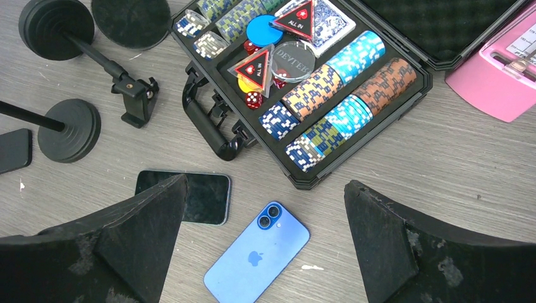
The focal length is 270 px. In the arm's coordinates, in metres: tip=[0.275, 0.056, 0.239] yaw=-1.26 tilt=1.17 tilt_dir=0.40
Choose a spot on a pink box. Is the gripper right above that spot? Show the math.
Pink box: pixel (493, 83)
Where the gripper would land: (299, 211)
Offset right in the image ≈ 0.231 m
Offset up in the image ≈ 0.139 m
Image right, in the arm's axes = (cos(yaw), sin(yaw)) = (cos(-1.26), sin(-1.26)) = (0.306, -0.952)
Image up, in the arm's axes = (-sin(yaw), cos(yaw)) = (0.952, 0.306)
Move = offset right · image right + offset up · image up = 0.231 · (0.306, -0.952) + 0.139 · (0.952, 0.306) = (0.203, -0.177) m
New position = tip + move = (0.275, 0.056) + (0.203, -0.177) = (0.478, -0.121) m
Distance to move = √(0.203² + (-0.177)²) = 0.269 m
Lined up (within 0.02 m)? 0.269 ≥ 0.02, so no
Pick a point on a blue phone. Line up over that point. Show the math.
Blue phone: pixel (256, 266)
Where the gripper would land: (299, 211)
Offset right in the image ≈ -0.057 m
Offset up in the image ≈ -0.070 m
Image right, in the arm's axes = (cos(yaw), sin(yaw)) = (cos(-1.26), sin(-1.26)) = (0.306, -0.952)
Image up, in the arm's axes = (-sin(yaw), cos(yaw)) = (0.952, 0.306)
Move = offset right · image right + offset up · image up = -0.057 · (0.306, -0.952) + (-0.070) · (0.952, 0.306) = (-0.084, 0.033) m
New position = tip + move = (0.275, 0.056) + (-0.084, 0.033) = (0.191, 0.089) m
Distance to move = √((-0.084)² + 0.033²) = 0.090 m
Lined up already (within 0.02 m)? 0.090 ≥ 0.02, so no
